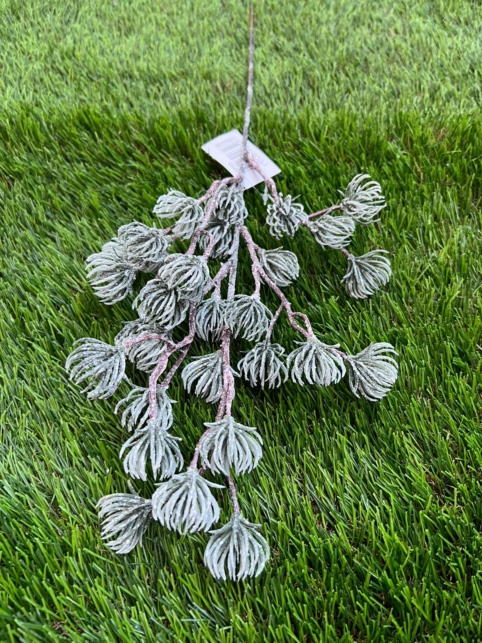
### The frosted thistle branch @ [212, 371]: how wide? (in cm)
Close to 27.0 cm.

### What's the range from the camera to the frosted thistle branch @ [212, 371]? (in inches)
25.4 in.

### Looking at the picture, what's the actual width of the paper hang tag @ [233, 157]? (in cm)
roughly 4.2 cm

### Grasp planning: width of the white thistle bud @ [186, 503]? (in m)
Looks like 0.050 m.

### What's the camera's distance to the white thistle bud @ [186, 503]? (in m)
Around 0.562 m.

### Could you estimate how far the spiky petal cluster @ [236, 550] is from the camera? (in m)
Looks like 0.575 m.

